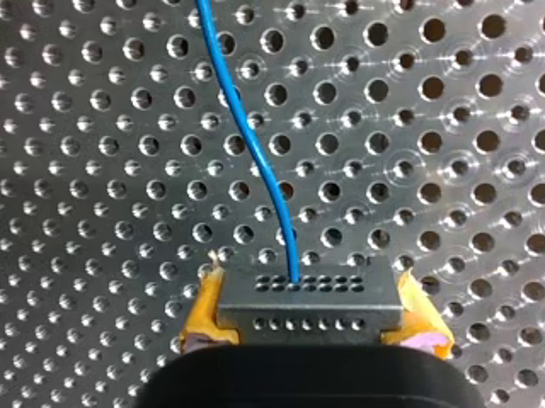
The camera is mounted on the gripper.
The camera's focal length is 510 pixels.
Operator: Distance of the surface at [193, 271] from the lens?
[1] 8 cm
[2] 24 cm
[3] 11 cm
[4] 16 cm
Robot: 2
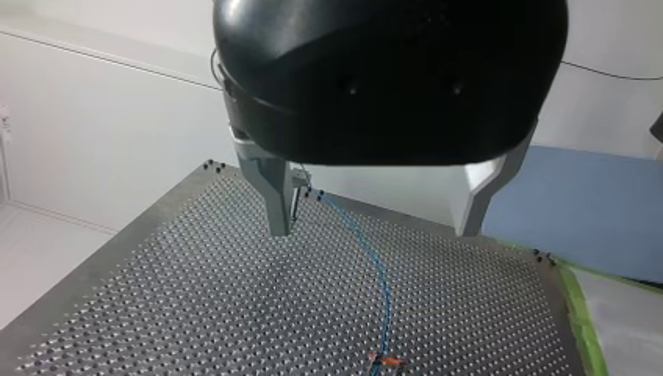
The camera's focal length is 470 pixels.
Operator: Distance of the surface at [141, 168] from the lens?
[1] 57 cm
[2] 172 cm
[3] 33 cm
[4] 99 cm
Robot: 2
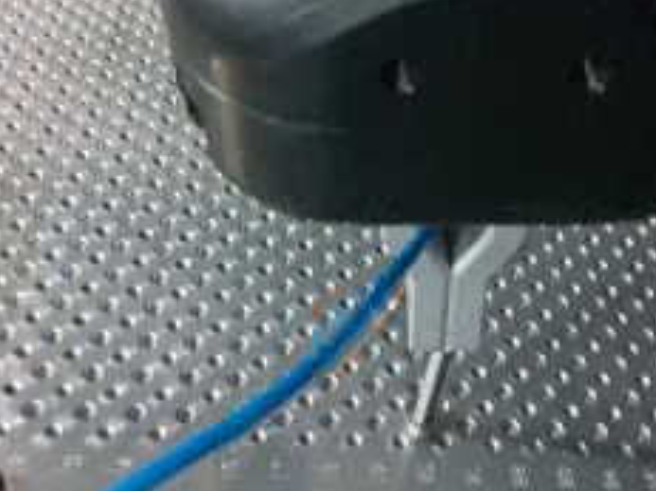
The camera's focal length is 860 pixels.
Operator: Distance of the surface at [157, 89] from the lens?
[1] 169 cm
[2] 95 cm
[3] 54 cm
Robot: 3
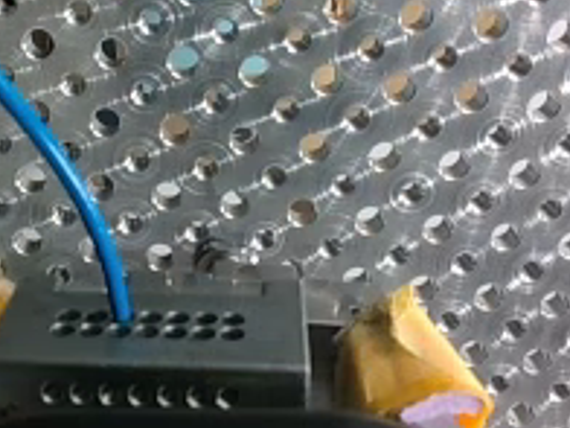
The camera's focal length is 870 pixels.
Operator: Distance of the surface at [123, 202] from the lens?
[1] 13 cm
[2] 7 cm
[3] 49 cm
[4] 25 cm
Robot: 4
